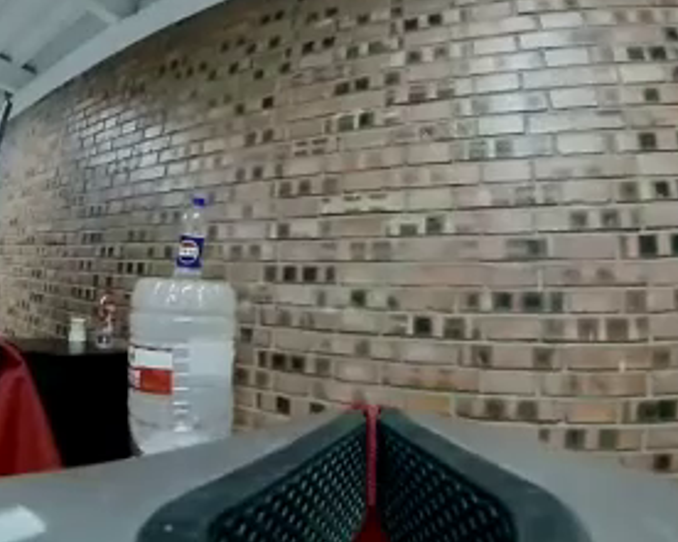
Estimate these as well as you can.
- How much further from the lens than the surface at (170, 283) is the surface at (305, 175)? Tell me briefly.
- by 22.4 centimetres
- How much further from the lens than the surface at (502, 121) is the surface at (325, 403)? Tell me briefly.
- by 14.9 centimetres
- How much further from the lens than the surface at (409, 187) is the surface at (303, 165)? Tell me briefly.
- by 14.3 centimetres
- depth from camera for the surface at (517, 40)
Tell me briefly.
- Approximately 79.5 centimetres.
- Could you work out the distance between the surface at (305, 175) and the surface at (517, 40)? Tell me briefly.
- Around 69.3 centimetres, point to point.
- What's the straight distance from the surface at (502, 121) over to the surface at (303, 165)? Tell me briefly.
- Estimated: 55.9 centimetres.
